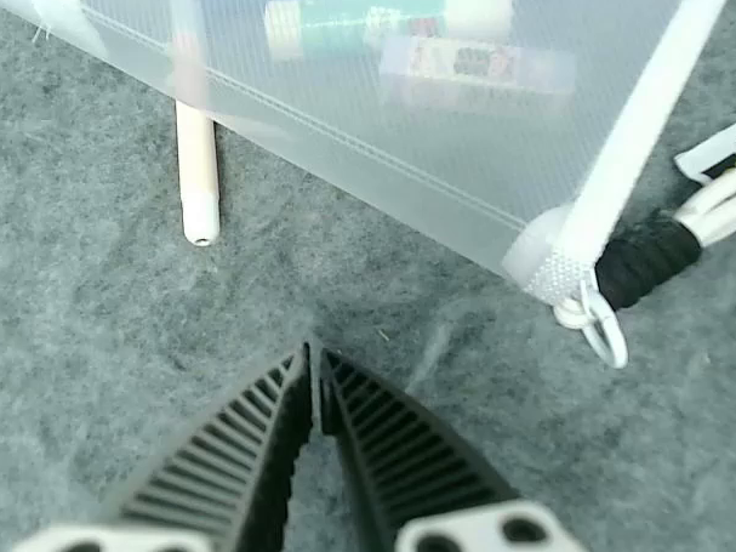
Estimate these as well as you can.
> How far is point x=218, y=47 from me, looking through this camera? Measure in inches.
roughly 7.2 in
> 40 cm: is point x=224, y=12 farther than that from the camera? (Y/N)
N
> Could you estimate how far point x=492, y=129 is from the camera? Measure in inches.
roughly 6.4 in
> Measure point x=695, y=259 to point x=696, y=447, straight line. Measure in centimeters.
roughly 4.8 cm
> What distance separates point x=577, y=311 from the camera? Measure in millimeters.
roughly 147 mm
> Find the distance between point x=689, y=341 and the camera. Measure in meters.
roughly 0.143 m
